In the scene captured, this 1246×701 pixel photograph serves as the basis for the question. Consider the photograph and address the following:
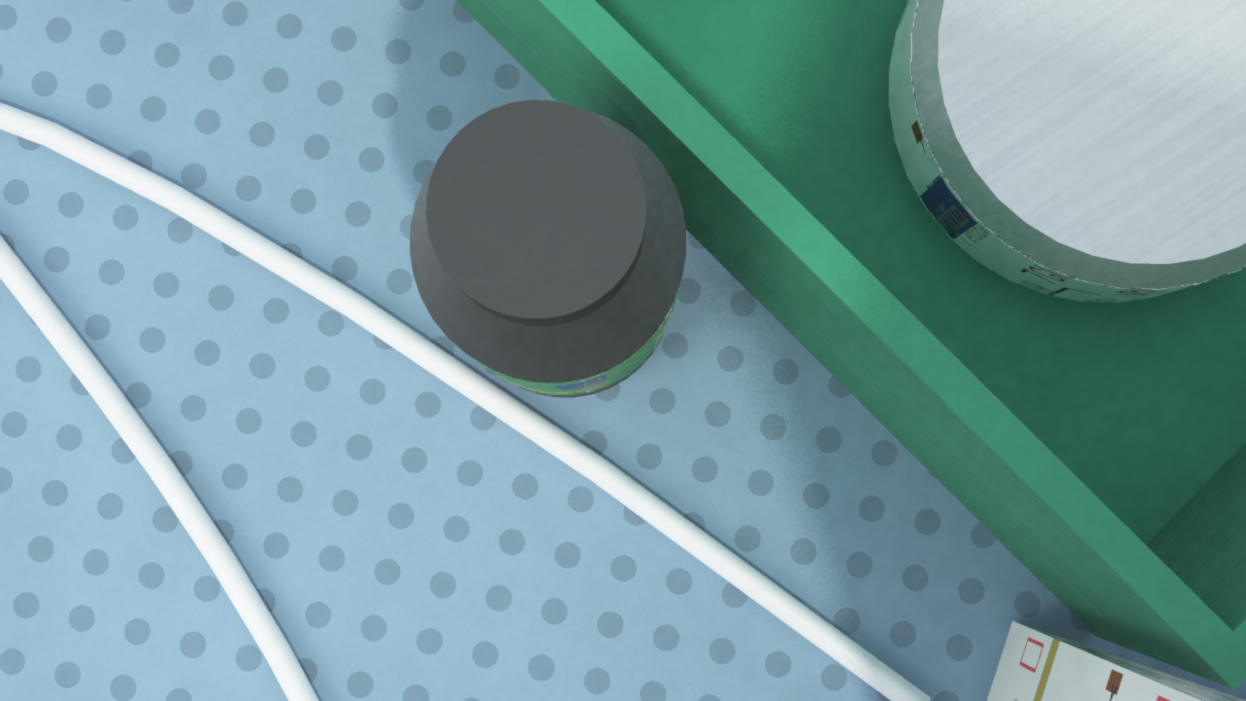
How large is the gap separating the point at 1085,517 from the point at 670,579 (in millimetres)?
99

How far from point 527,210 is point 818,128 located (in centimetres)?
12.4

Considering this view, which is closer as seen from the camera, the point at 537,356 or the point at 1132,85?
the point at 537,356

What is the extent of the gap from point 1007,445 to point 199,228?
0.560 ft

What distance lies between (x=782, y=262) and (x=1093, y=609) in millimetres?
92

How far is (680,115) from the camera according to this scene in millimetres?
257

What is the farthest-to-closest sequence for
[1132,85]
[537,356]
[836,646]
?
[836,646] > [1132,85] > [537,356]

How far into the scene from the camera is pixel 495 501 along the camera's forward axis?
0.328 meters

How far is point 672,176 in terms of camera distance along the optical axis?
0.958 feet

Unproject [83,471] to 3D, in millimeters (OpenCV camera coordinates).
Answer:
(-109, 24, 328)

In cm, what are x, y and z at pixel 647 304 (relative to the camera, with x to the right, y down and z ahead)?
(0.4, -0.7, 24.6)

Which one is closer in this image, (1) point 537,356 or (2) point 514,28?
(1) point 537,356

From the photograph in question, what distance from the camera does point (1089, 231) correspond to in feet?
0.961

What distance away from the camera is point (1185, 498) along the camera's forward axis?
1.065ft

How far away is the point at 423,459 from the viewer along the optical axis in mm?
328

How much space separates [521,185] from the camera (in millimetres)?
221

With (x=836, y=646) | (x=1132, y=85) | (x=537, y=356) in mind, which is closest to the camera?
(x=537, y=356)

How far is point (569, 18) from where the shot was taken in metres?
0.258

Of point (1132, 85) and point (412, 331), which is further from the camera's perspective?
point (412, 331)

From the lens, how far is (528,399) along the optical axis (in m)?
0.329

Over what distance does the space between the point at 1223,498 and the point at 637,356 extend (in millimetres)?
119

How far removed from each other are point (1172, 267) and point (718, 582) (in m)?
0.106

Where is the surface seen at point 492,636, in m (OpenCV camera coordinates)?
(-0.026, 0.057, 0.326)
